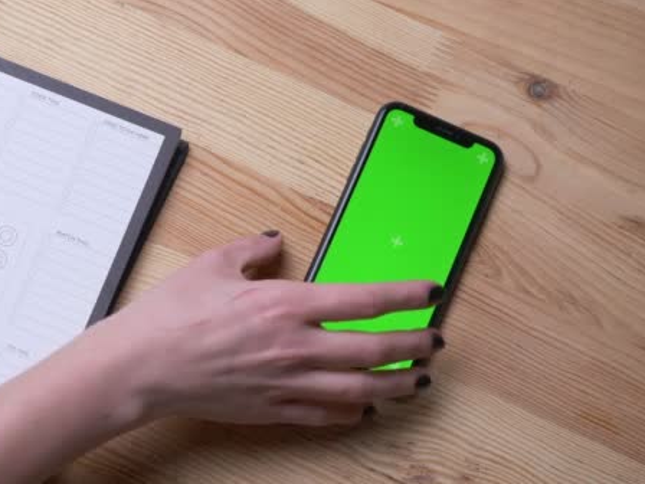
Query: Depth estimate for the smartphone @ (408, 212), please. I need it in cm. Roughly is fine.
Result: 74 cm
Query: In this image, is the surface at (197, 283) over 40 cm away from the camera?
Result: yes
Query: depth from camera for the surface at (169, 300)
I need it in cm. Roughly is fine.
Result: 69 cm
Query: If you stretched a string from the smartphone @ (408, 212) straight to the surface at (169, 300), how long would it be (cm)? Roughly is fine.
Result: 15 cm
Query: dist the surface at (582, 124) to the surface at (197, 283) (cm)? Roughly is fine.
Result: 25 cm
Query: Range to the surface at (582, 124) (cm)? Roughly is fine.
Result: 75 cm
